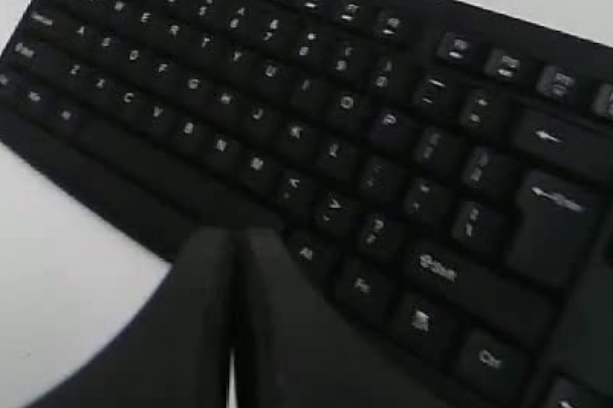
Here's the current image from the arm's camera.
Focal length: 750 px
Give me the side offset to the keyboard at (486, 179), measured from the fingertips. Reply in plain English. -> Lining my fingers up with the keyboard at (486, 179) takes a sideways move of 9.3 centimetres right.
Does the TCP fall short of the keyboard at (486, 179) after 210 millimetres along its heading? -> no
